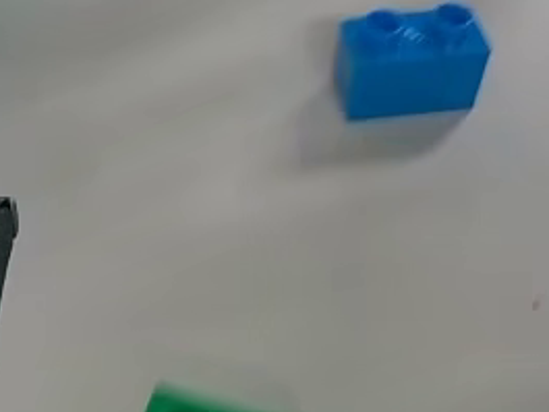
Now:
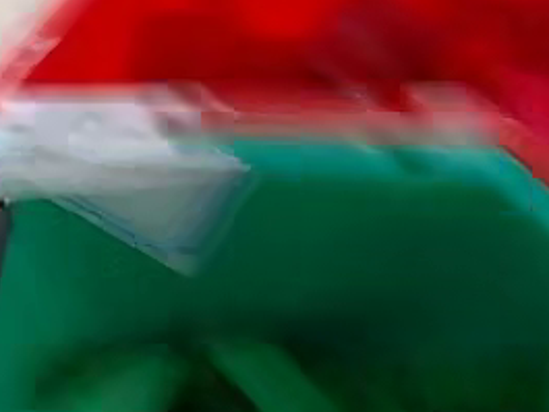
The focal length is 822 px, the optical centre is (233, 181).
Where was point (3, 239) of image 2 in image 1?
on the gripper
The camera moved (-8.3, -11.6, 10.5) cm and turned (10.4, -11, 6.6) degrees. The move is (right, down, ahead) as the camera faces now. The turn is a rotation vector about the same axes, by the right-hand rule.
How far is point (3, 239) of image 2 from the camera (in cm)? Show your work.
In image 1: it moves with the camera, so can't triangulate
Estimated depth ≈ 9.9 cm
